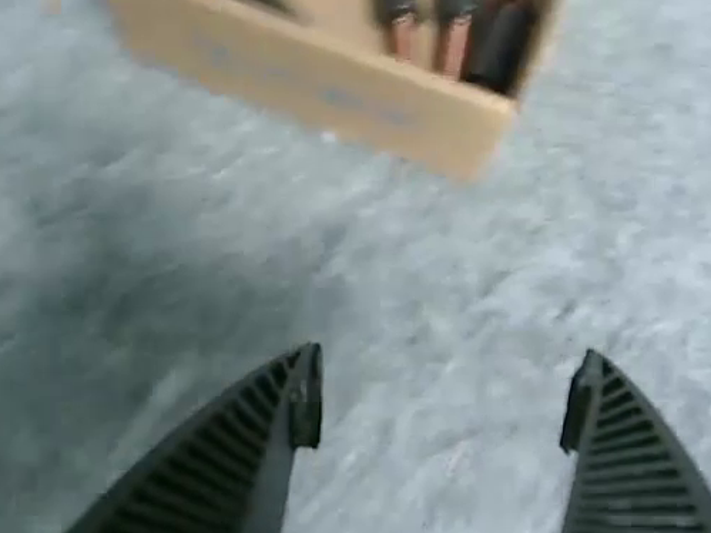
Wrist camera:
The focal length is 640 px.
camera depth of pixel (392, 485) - 0.204 meters.
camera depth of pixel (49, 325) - 0.220 meters.
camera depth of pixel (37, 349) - 0.217 meters.
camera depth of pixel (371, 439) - 0.209 meters.
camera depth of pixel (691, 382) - 0.221 meters.
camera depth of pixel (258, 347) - 0.220 meters.
